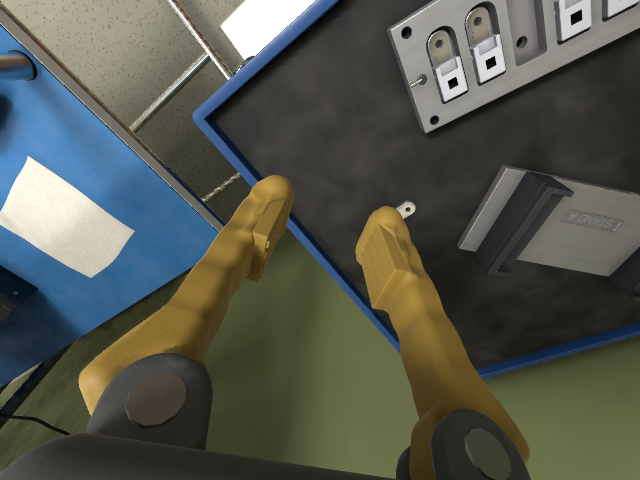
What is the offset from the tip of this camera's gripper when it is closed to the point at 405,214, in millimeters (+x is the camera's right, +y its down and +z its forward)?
(74, -14, 131)

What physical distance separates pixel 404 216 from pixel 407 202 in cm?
1.4

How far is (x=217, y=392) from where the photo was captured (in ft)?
2.415

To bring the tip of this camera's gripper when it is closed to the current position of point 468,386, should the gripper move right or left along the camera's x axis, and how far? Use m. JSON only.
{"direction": "right", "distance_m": 0.034}

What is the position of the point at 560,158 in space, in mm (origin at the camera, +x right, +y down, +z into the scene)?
(193, -65, 236)

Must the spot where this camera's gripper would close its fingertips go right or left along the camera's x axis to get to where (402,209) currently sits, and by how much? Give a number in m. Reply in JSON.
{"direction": "right", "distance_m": 0.071}

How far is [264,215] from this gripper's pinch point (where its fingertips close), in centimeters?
3.8

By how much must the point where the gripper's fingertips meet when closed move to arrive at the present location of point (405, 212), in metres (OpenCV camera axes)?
(0.074, -0.016, 0.129)

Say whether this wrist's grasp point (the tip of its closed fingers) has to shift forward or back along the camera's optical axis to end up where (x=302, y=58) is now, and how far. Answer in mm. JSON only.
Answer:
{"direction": "forward", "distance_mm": 69}

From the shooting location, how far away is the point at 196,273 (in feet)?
0.254

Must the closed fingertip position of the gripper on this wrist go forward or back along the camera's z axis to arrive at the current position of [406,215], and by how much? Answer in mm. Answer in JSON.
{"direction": "forward", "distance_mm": 131}

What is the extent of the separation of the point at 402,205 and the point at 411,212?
11mm

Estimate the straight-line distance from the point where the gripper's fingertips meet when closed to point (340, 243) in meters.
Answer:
0.160

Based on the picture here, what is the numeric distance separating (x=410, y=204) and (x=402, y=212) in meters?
0.010

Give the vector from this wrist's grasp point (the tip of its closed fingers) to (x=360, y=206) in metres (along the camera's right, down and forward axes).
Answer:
(0.034, -0.022, 0.133)

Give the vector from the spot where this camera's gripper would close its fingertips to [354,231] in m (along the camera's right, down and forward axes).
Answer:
(0.030, 0.001, 0.149)

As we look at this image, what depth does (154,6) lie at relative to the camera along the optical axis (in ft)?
3.147

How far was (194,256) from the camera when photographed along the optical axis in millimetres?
520

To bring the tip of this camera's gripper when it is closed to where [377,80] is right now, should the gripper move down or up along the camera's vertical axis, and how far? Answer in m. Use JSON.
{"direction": "up", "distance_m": 0.105}

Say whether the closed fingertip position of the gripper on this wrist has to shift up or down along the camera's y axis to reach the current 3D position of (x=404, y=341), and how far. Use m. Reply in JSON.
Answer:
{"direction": "down", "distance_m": 0.042}
